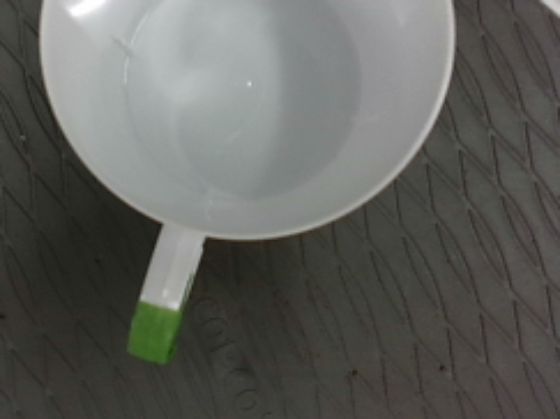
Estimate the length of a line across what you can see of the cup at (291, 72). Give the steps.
Physical size ~ 7.0 cm
Endpoints: (71, 142), (453, 21)
Size in the image = sqrt((453 - 71)**2 + (142 - 21)**2) = 401 px
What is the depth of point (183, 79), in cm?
19.8
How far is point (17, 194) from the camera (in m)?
0.206
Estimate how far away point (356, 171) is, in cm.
14.6
